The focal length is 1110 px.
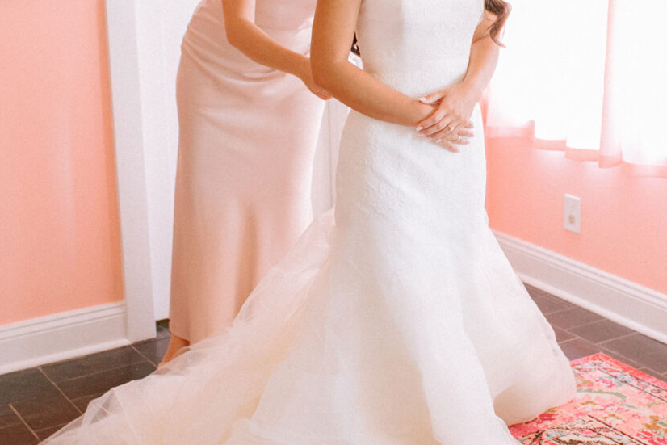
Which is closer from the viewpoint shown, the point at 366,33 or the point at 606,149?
the point at 366,33

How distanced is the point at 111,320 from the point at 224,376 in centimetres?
128

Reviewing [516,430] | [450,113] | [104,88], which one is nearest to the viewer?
[450,113]

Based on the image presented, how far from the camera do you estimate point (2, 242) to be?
3774mm

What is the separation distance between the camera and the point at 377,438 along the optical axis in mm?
2617

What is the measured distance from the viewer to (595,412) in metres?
3.31

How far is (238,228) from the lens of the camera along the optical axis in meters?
3.42

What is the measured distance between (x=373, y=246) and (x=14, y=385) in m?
1.67

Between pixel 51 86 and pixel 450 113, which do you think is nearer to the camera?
pixel 450 113

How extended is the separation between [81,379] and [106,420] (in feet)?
2.32

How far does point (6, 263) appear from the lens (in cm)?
380

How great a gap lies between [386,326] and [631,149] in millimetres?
1605

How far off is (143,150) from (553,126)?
5.10ft

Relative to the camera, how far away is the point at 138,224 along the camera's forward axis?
3.95m

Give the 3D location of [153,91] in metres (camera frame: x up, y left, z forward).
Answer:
(0.47, 0.64, 4.04)

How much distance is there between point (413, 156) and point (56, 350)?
184 centimetres

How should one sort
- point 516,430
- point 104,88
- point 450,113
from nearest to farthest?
point 450,113 → point 516,430 → point 104,88

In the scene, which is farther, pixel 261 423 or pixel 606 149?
pixel 606 149

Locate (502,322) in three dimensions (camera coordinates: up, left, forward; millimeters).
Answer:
(-269, -454, 2973)

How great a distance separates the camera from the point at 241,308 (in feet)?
11.0

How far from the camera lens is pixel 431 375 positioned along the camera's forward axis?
257 cm

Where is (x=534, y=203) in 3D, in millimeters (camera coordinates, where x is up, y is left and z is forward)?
(78, -828, 4525)

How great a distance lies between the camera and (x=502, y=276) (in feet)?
9.91
